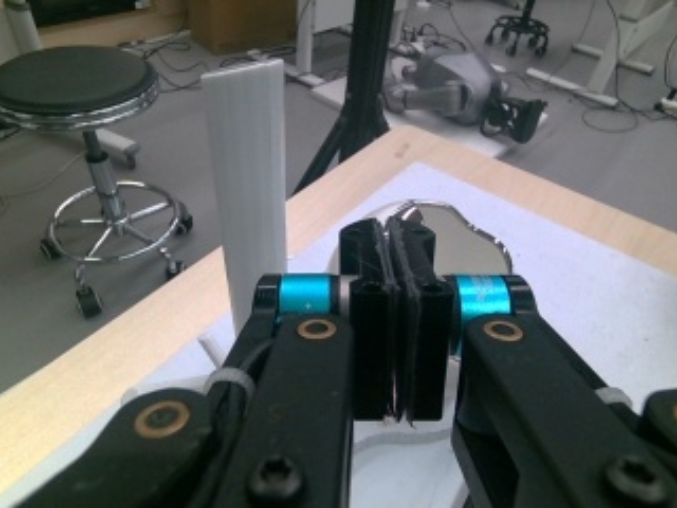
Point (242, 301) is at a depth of 14.8 centimetres.
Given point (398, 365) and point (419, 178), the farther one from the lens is point (419, 178).
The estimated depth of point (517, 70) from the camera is 252.6 centimetres.
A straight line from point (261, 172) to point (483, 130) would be 195.3 centimetres long.
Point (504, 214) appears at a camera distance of 50.9 centimetres.
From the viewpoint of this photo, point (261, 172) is 12.1 centimetres away.
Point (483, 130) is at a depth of 190.5 centimetres.
